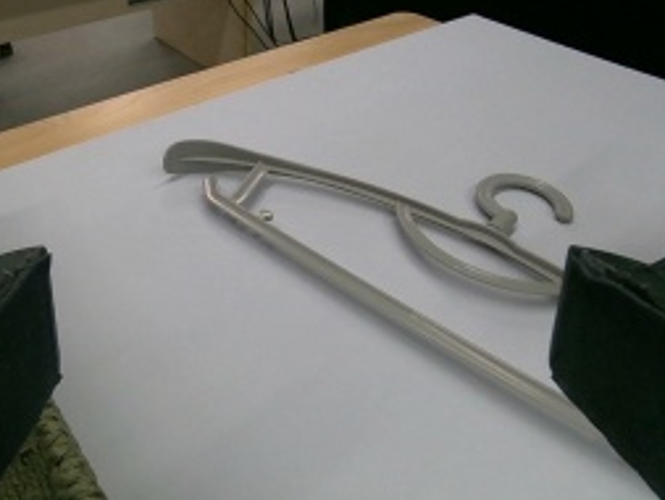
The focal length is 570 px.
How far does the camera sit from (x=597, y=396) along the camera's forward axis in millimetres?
92

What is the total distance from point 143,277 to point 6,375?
0.265m

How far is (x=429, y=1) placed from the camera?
1.363 m

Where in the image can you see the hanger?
[364,293]

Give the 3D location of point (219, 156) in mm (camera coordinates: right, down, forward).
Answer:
(-84, -69, 411)

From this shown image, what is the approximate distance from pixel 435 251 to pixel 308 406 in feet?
0.452

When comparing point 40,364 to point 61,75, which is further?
point 61,75

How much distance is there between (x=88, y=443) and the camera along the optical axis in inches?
9.75

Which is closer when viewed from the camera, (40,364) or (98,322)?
(40,364)

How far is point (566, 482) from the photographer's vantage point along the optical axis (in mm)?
264

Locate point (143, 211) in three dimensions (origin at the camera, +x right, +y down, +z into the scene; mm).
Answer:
(-129, -26, 375)

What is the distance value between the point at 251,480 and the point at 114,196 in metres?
0.229

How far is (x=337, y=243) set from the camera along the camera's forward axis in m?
0.371

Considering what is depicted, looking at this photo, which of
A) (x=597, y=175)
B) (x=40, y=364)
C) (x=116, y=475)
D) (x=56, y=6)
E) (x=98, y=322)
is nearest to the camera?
(x=40, y=364)

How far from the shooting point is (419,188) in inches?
16.69

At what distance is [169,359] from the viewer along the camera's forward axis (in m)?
0.288

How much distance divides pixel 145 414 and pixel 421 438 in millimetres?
129

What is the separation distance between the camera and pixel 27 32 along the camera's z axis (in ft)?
4.270
